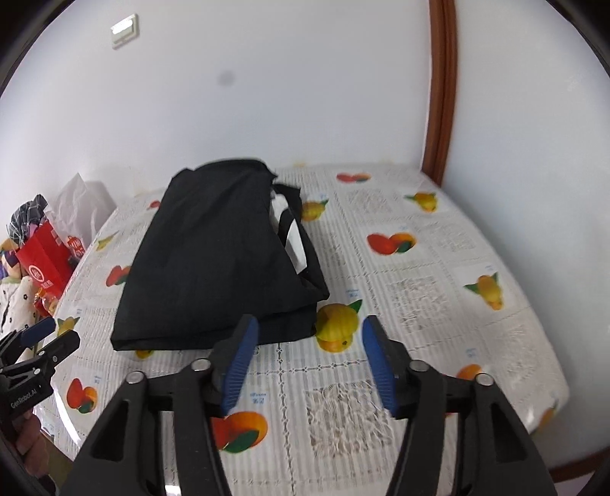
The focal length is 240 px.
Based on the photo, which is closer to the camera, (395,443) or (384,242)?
(395,443)

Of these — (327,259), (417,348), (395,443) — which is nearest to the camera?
(395,443)

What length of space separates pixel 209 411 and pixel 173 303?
0.202 meters

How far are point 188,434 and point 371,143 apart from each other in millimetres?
689

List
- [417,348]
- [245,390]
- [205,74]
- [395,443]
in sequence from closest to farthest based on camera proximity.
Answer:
[395,443]
[245,390]
[417,348]
[205,74]

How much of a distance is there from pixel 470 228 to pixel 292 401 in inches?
16.68

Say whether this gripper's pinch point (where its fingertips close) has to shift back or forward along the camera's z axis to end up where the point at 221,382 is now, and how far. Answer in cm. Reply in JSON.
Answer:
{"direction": "back", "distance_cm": 6.4}

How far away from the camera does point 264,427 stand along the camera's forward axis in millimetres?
170

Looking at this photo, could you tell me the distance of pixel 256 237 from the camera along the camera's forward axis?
0.263 metres

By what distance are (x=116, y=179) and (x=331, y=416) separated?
0.815 m

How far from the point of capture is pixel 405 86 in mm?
469

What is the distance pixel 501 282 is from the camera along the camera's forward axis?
279mm

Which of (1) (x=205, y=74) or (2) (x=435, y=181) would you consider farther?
(2) (x=435, y=181)

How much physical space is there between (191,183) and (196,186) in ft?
0.093

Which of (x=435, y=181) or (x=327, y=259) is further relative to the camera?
(x=435, y=181)

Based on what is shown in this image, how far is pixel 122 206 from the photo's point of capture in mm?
523

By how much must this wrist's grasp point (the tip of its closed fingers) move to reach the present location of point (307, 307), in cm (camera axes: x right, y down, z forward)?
(-0.5, 1.6, 11.7)

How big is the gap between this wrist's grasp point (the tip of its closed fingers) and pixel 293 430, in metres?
0.126

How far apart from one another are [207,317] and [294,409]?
129mm

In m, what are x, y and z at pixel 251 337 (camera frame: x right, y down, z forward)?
(-0.027, 0.036, 0.100)

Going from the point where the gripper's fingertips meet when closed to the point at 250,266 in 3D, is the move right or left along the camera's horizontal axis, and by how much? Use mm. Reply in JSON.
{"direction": "left", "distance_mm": 63}

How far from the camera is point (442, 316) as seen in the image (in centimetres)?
25.0

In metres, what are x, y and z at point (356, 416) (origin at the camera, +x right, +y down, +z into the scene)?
(0.042, 0.145, 0.177)

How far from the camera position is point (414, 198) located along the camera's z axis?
1.481 feet

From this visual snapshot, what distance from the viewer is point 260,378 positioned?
0.207 m

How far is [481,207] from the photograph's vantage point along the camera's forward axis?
0.434m

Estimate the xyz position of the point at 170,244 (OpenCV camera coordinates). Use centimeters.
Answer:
(-20.1, -1.9, 29.2)
